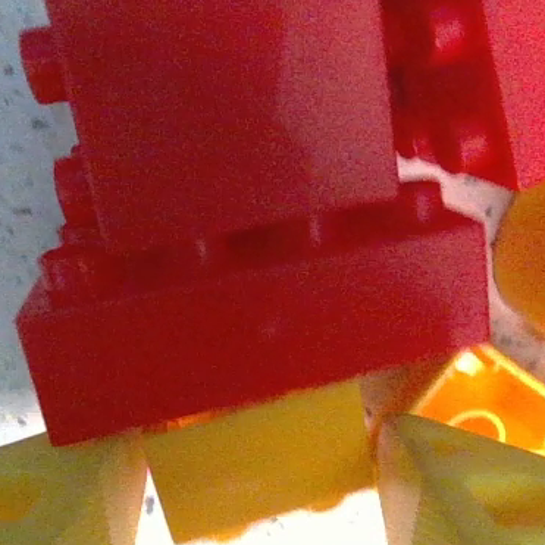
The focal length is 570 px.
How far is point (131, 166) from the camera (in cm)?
6.8
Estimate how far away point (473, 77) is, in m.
0.072
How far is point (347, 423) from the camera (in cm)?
8.2
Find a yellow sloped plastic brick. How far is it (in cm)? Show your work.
Position in the image: (238, 469)
Endpoints: (157, 491), (366, 434)
Apparent span = sqrt((366 - 157)**2 + (491 - 434)**2) = 217 px
Actual span ~ 3.1 cm
Distance = focal length * actual span / apparent span = 570 * 3.1 / 217 = 8.1 cm
